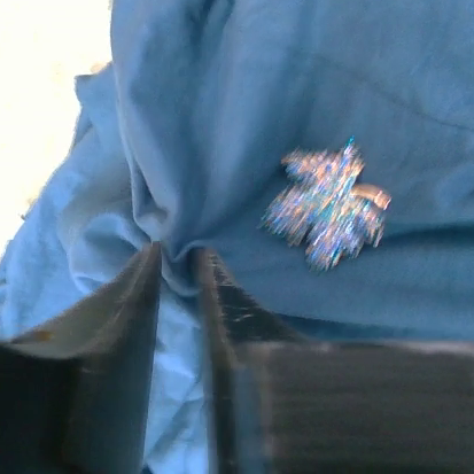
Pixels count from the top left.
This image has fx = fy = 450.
To line up the gripper with the brooch, which way, left or right, should the brooch be moved in the camera's view? -> left
If this image is rotated 90 degrees clockwise, would the brooch end up above or below the gripper? -> below
